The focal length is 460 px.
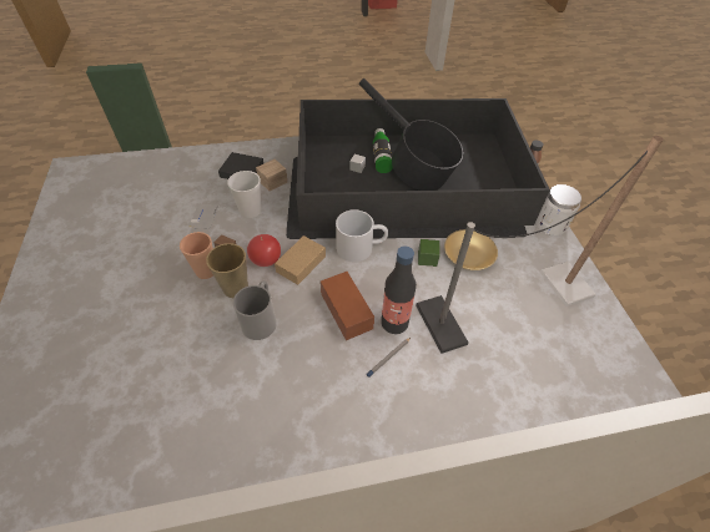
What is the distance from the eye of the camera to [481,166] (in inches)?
51.38

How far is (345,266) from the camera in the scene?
1.074 metres

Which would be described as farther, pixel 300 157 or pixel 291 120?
pixel 291 120

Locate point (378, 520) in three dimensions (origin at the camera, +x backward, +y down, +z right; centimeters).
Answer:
(-55.5, 30.8, 2.9)

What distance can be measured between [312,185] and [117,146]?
1623mm

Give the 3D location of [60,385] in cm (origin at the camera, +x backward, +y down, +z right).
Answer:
(-88.2, 22.7, -55.7)

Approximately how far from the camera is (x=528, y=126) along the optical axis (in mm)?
2549

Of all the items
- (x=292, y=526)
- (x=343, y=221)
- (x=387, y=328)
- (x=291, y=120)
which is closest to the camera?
(x=292, y=526)

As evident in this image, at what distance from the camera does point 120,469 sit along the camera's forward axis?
0.790 meters

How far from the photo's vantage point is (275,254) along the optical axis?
1032mm

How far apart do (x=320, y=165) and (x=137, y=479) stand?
86.8cm

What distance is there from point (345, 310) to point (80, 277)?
0.611 meters

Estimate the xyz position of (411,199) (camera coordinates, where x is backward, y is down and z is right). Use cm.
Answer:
(-107.3, -15.7, 13.3)

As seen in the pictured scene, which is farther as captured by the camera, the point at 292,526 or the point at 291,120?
the point at 291,120

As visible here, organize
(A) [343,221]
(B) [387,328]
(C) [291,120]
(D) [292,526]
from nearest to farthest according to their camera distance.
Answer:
(D) [292,526] < (B) [387,328] < (A) [343,221] < (C) [291,120]

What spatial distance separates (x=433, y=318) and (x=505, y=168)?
0.580m

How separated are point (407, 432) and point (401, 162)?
67.6 centimetres

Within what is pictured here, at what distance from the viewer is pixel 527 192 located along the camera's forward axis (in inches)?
42.22

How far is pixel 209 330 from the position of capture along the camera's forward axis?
960 millimetres

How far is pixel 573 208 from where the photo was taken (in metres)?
1.072

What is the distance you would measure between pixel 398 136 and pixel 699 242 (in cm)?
157.3

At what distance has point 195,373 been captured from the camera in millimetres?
900
